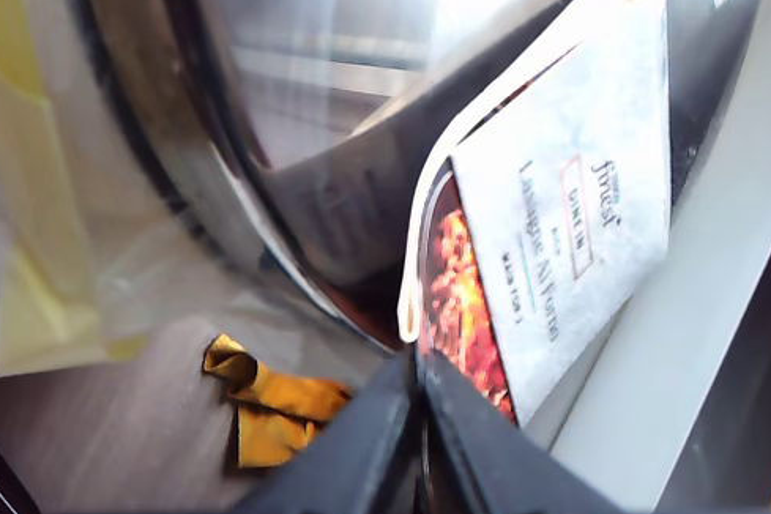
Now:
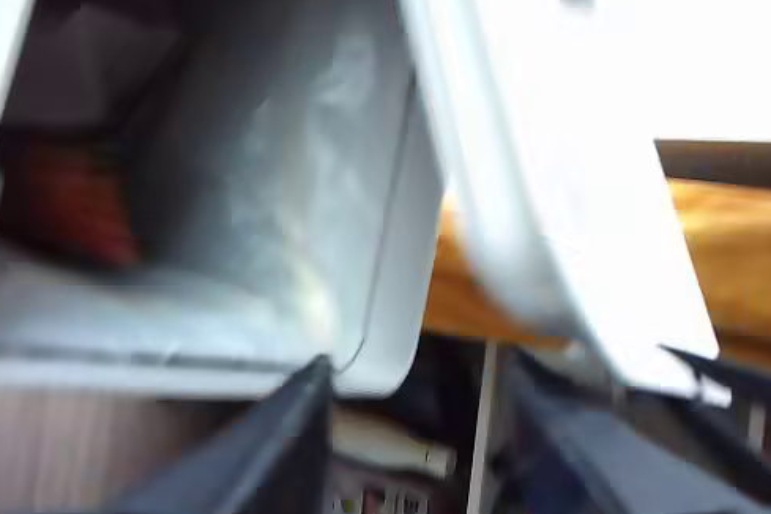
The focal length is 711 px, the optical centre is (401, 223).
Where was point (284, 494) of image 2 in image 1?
on the gripper
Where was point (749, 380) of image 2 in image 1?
moved
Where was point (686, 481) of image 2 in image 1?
on the gripper
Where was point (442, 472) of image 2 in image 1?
out of view
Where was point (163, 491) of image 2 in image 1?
on the gripper
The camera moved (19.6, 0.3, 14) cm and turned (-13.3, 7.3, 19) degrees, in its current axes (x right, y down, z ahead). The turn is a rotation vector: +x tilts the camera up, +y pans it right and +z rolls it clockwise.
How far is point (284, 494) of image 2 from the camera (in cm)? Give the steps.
In image 1: it moves with the camera, so can't triangulate
Estimated depth ≈ 9.8 cm
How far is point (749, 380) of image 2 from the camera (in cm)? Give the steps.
In image 1: it moved, so can't triangulate
Estimated depth ≈ 17.9 cm
